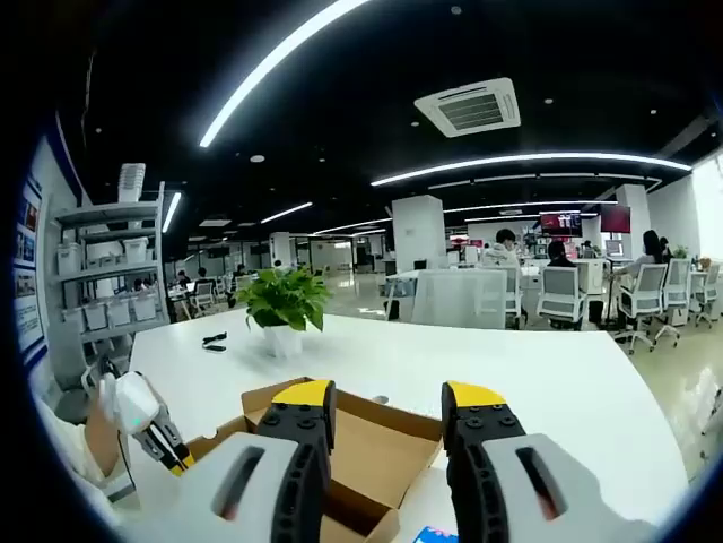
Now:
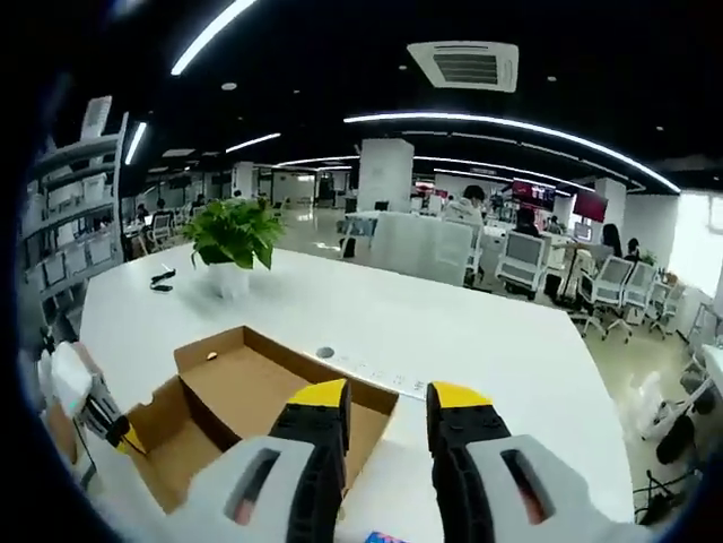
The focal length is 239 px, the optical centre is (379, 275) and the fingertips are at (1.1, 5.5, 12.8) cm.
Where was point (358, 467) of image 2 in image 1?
[407, 485]
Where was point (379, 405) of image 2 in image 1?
[425, 432]
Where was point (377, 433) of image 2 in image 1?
[426, 458]
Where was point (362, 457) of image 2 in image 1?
[410, 477]
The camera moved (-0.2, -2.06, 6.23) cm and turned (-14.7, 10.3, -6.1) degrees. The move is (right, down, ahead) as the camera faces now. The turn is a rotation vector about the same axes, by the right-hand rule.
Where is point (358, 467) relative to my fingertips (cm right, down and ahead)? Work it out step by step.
Same point in image 1: (407, 485)
Lens distortion: too large to triangulate
Depth ≈ 19.4 cm
Right of the camera ≈ -2.3 cm
Down from the camera ≈ 20.7 cm
From the fingertips = (right, down, depth) - fingertips = (-2.3, 20.7, 19.4) - (1.1, 5.5, 12.8) = (-3.4, 15.2, 6.6) cm
Would the fingertips close on that exact spot? no
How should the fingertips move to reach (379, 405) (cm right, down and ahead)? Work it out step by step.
Same point in image 1: (425, 432)
Lens distortion: too large to triangulate
Depth ≈ 29.0 cm
Right of the camera ≈ -0.1 cm
Down from the camera ≈ 17.7 cm
From the fingertips = (right, down, depth) - fingertips = (-0.1, 17.7, 29.0) - (1.1, 5.5, 12.8) = (-1.2, 12.2, 16.2) cm
Would the fingertips close on that exact spot? no
